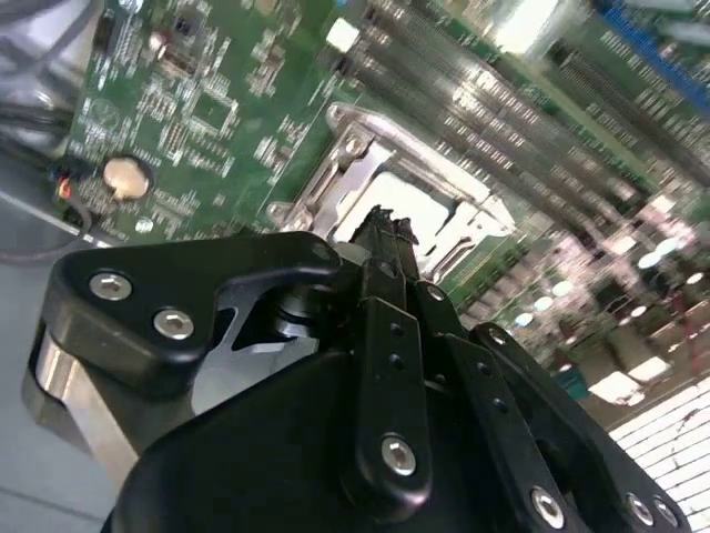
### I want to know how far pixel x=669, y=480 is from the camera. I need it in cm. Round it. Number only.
20

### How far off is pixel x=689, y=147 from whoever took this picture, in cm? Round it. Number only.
18

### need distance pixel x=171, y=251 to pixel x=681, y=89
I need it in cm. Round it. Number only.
20

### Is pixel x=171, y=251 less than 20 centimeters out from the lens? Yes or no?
Yes

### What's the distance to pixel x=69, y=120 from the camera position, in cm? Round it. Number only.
20

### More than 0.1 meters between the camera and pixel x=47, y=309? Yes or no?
No

